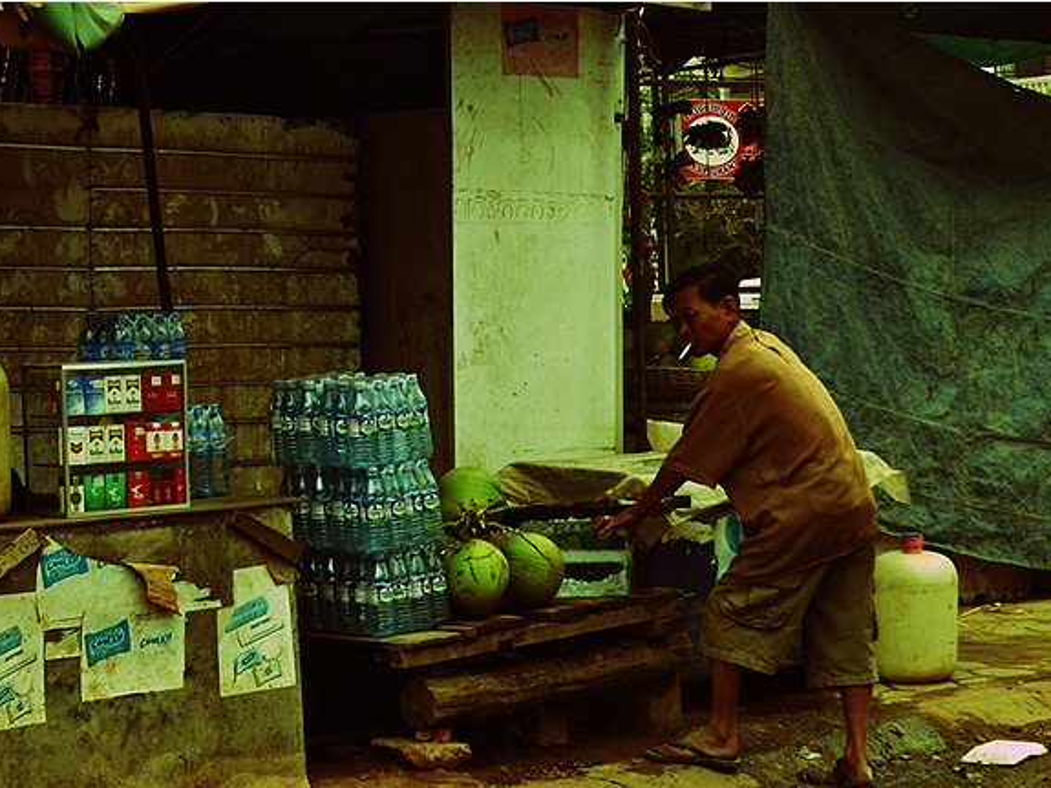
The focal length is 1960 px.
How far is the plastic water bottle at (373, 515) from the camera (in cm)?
742.6
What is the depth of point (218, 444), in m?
7.199
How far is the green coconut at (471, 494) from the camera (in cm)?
825.8
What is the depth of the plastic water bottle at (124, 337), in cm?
698.0
